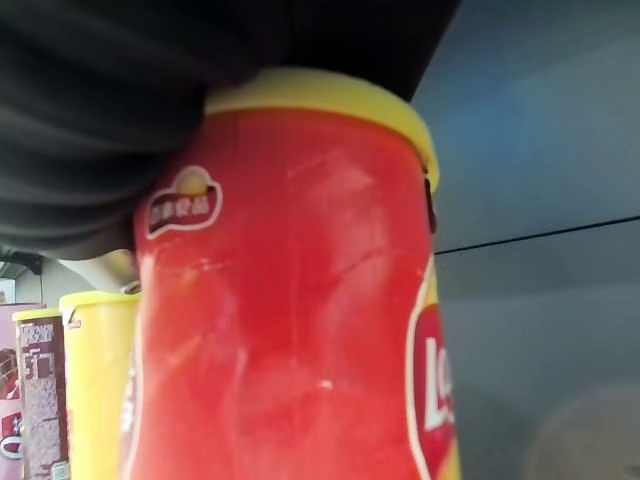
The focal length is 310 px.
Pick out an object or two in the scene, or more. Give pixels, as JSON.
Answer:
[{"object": "red chip can", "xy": [301, 301]}, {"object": "yellow can", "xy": [95, 380]}]

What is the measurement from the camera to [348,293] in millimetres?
66

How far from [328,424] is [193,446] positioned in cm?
2.6

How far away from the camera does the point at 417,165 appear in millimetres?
80

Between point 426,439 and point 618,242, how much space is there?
0.675 ft

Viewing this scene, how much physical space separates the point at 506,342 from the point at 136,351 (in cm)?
23.3

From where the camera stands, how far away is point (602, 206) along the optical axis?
193mm

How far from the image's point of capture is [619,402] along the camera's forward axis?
0.588ft

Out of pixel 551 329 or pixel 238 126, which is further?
pixel 551 329

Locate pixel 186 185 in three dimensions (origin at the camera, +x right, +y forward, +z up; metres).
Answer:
(-0.026, 0.068, 0.015)

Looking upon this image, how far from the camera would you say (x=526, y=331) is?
0.212 metres

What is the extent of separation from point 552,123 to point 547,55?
0.162ft

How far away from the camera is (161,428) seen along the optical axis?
6.3 cm

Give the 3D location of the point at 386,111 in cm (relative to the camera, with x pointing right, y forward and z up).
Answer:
(1.9, 7.1, 3.3)

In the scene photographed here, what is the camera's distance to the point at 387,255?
0.227 ft

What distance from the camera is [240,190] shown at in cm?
6.6

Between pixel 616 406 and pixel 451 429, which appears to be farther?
pixel 616 406
